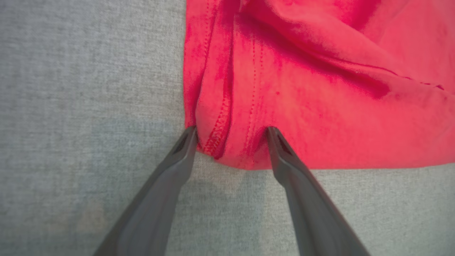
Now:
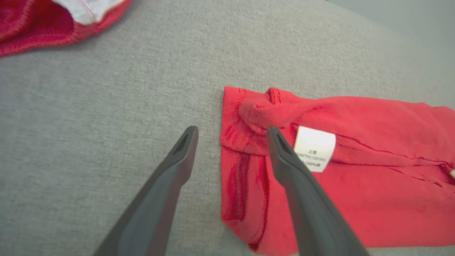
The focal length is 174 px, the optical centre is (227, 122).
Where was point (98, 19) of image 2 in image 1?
out of view
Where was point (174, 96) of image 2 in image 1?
[106, 115]
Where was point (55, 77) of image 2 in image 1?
out of view
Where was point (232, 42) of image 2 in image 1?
out of view
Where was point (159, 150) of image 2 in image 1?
[99, 206]
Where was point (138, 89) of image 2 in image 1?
[41, 110]
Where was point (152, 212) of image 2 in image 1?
on the gripper
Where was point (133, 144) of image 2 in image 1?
[57, 205]
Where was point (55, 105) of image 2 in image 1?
out of view
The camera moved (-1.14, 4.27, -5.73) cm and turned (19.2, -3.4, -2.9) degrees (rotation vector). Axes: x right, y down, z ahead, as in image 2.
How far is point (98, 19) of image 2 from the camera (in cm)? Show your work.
In image 1: out of view, so can't triangulate
Estimated depth: about 13.4 cm
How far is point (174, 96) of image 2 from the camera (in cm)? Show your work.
In image 1: (106, 115)
Lens distortion: small
With the camera's turn undone = (106, 115) rotated by (-19.2, 3.4, 2.9) degrees = (116, 168)
Parallax in y = 168 - 96 = 72 px
Pixels from centre = 168 - 122 = 46 px
Depth = (focal length * move down - pixels from centre * move ahead) / parallax = (174 * 4.27 - 46 * (-5.73)) / 72 = (742.98 - (-263.58)) / 72 = 1006.56 / 72 = 14.0 cm
